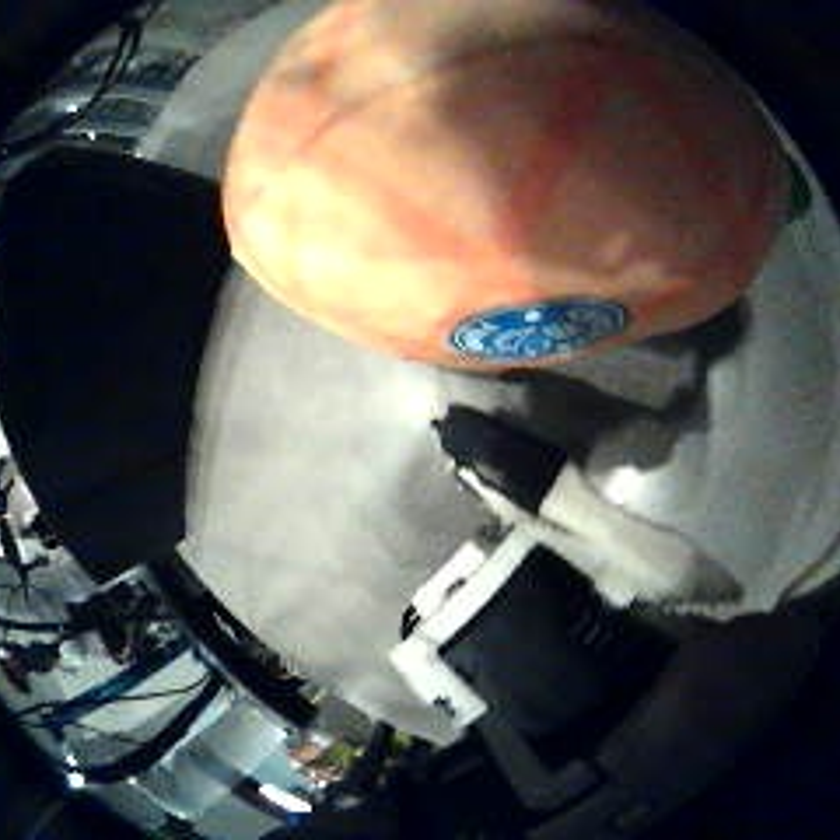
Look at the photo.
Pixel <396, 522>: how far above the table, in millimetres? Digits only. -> 0
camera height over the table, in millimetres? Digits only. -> 91
